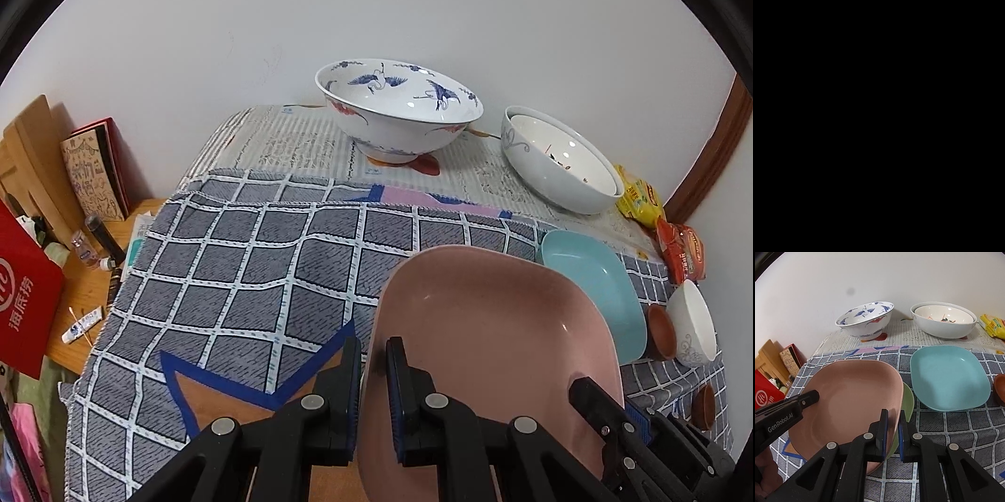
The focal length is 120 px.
How far is the blue plate located at (948, 377) from me, looking through this camera? Use cm. approx. 19.4 centimeters
How far is pixel (821, 427) from me, looking through this camera? Use cm. approx. 14.5 centimeters
How far is the green plate located at (907, 403) from me, looking through this camera? Use cm. approx. 15.0 centimeters
How far is the pink plate located at (856, 398) from me, looking through this camera? Use cm. approx. 15.8 centimeters
